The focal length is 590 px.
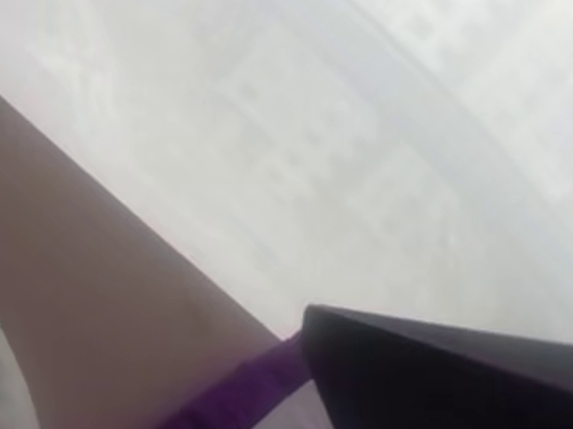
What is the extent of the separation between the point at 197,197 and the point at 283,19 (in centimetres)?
23.6

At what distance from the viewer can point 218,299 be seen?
49.0cm

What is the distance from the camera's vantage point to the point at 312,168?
662 mm

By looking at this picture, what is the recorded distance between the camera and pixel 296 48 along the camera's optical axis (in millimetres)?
612

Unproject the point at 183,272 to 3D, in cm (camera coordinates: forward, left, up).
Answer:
(48.3, 8.4, -4.9)

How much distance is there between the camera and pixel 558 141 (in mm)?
578

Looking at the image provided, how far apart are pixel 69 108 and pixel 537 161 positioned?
0.557 meters

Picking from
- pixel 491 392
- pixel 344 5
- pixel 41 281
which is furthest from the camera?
pixel 344 5

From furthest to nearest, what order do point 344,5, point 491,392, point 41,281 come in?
point 344,5 > point 41,281 > point 491,392

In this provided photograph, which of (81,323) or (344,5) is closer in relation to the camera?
(81,323)

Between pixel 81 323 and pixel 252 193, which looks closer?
pixel 81 323

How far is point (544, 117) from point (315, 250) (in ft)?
1.007

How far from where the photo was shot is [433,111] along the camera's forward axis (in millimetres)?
606

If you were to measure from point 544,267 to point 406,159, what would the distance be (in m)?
0.210

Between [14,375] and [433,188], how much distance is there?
472 millimetres

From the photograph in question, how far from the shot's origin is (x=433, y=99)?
60.1 centimetres

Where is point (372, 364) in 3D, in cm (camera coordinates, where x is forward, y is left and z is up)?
(9.1, -1.4, -2.4)

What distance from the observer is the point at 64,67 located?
0.662 meters

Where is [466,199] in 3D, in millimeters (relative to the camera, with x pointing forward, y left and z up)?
(634, -202, 14)

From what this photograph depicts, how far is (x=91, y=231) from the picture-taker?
439 millimetres

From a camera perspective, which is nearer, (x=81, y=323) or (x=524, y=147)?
(x=81, y=323)

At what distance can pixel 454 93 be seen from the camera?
0.593 meters

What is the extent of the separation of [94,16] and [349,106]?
0.310m
